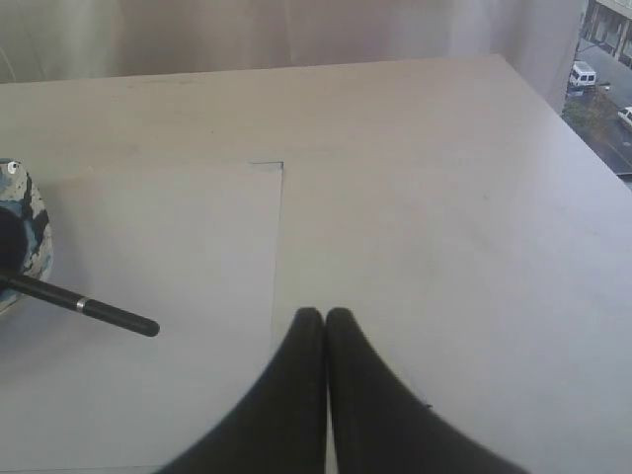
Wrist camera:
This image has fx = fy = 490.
### Please compute the straight-line distance between the surface at (x=614, y=400) and the surface at (x=330, y=304). Reply in plain English.
Roughly 17.3 cm.

### The surface at (x=433, y=352) to the surface at (x=553, y=192), how far? Reply in plain English.
That's roughly 21.3 cm.

### camera distance: the surface at (x=361, y=216) less than the surface at (x=330, y=304)?
No.

### Tell which is farther away: the surface at (x=614, y=400) or the surface at (x=553, y=192). Reply in plain English.
The surface at (x=553, y=192), I'd say.

### Nearer to camera: the surface at (x=405, y=235), or the surface at (x=36, y=98)? Reply in plain English.
Should be the surface at (x=405, y=235).

### How far back from the lens is the surface at (x=433, y=352)? Reply in plain English.
The depth is 30.1 cm.

